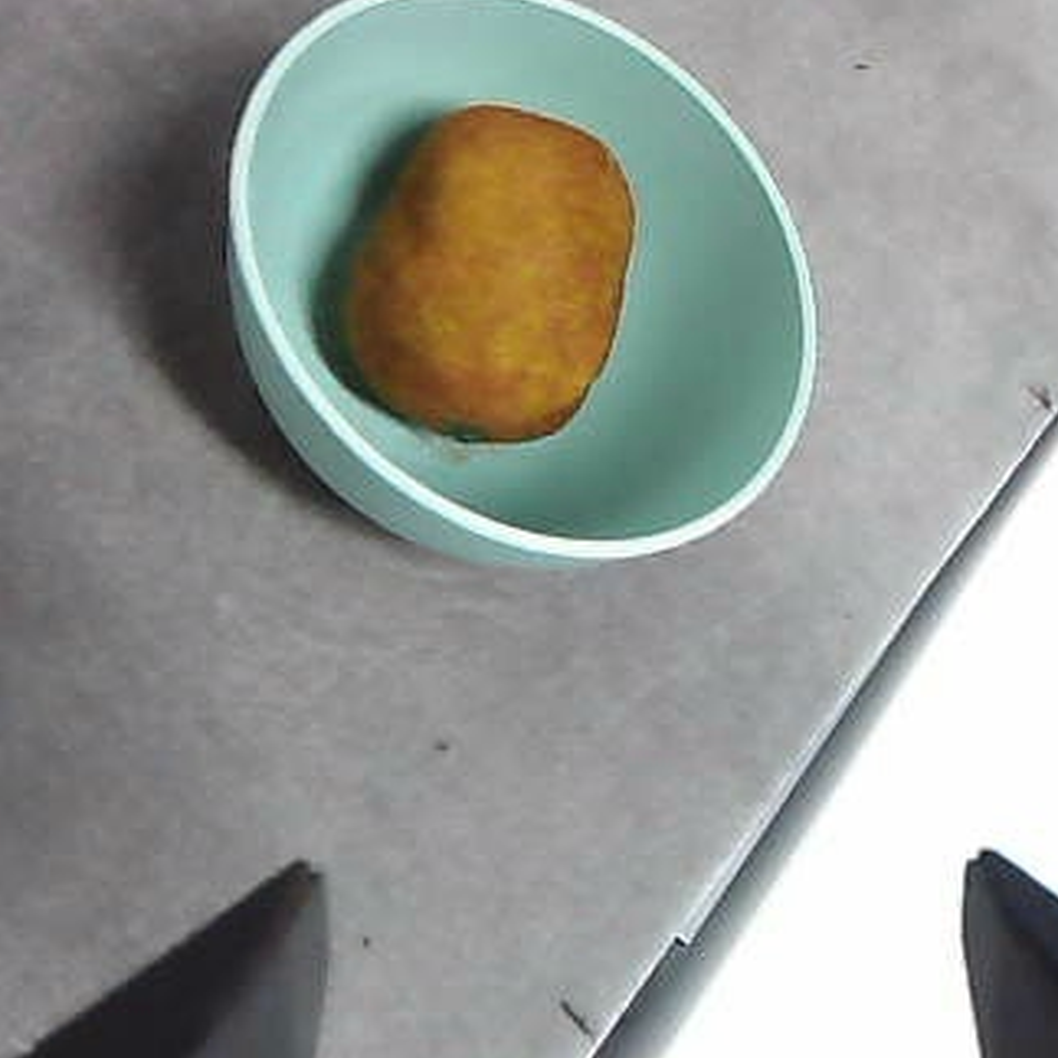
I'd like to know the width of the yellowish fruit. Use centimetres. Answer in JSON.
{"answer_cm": 5.3}
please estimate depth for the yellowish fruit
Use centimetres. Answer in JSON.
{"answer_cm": 28.6}
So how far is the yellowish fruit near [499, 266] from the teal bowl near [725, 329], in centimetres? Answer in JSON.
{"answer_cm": 5.9}
